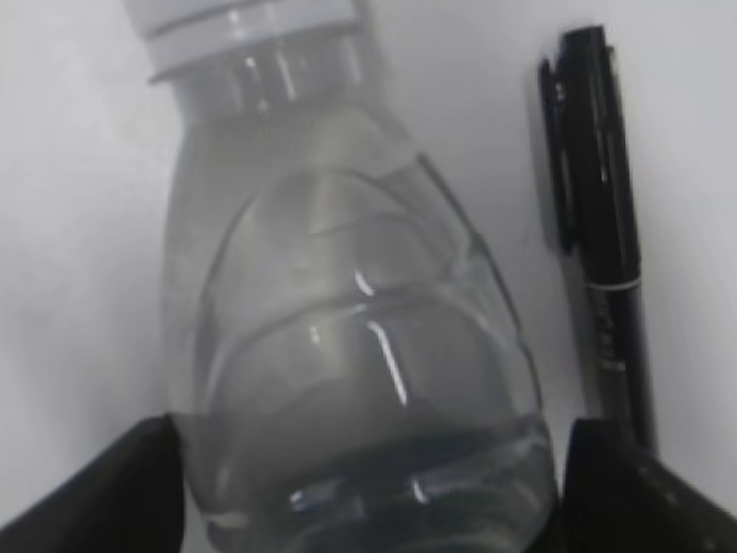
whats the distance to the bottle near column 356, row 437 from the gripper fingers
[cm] ~2.0 centimetres.
